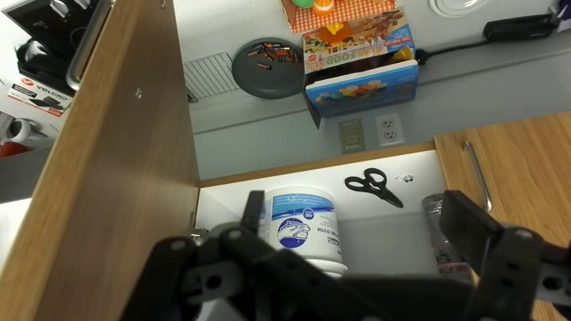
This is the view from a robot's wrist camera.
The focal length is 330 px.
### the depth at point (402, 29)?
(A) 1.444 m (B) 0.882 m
(B)

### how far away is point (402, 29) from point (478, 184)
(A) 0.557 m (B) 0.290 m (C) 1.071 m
(A)

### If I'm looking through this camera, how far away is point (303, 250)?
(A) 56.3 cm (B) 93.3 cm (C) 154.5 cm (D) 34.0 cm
(A)

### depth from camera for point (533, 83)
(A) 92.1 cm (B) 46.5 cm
(A)

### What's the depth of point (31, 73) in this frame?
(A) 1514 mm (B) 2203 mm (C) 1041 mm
(C)

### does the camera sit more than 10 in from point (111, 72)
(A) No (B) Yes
(A)

